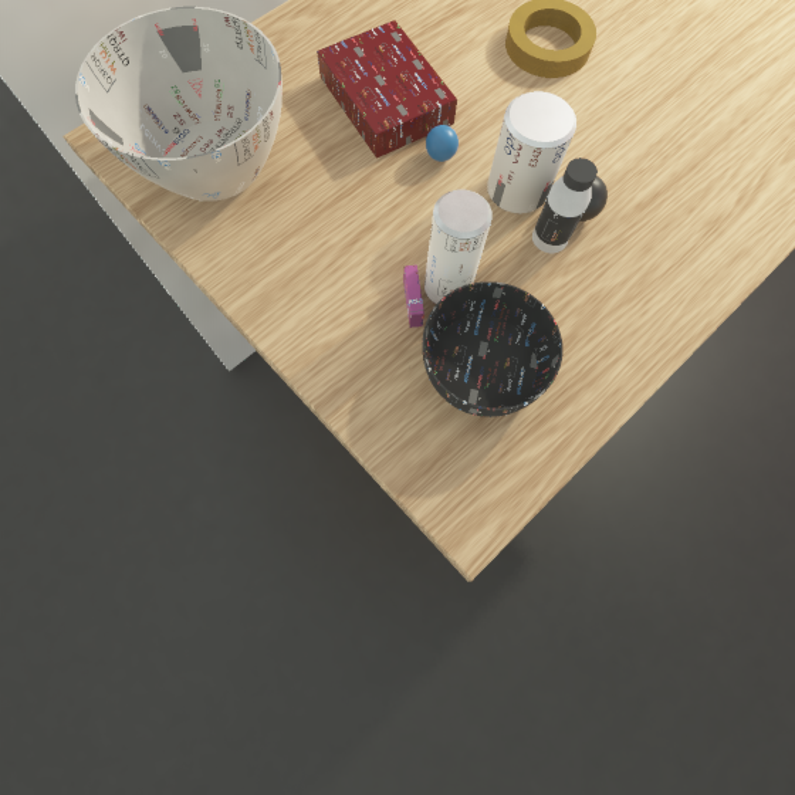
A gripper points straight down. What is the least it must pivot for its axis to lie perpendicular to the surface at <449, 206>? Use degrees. 1
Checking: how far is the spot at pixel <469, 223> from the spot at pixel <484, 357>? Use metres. 0.15
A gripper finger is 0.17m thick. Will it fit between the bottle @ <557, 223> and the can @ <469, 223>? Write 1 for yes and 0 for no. 0
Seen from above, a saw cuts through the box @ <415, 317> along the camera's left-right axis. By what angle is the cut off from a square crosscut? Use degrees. 9
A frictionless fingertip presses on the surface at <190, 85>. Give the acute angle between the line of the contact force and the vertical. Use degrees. 64
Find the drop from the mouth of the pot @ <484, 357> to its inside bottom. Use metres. 0.05
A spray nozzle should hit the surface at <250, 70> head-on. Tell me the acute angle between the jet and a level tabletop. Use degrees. 20
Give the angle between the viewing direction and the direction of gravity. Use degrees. 19
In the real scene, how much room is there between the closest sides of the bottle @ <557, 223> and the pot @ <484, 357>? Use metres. 0.09
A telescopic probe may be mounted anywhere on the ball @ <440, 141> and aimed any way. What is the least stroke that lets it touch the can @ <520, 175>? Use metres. 0.05
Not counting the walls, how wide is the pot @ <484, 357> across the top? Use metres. 0.13
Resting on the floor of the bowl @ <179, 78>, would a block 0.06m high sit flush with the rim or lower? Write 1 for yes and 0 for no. 1
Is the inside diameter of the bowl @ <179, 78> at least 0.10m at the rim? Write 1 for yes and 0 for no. 1
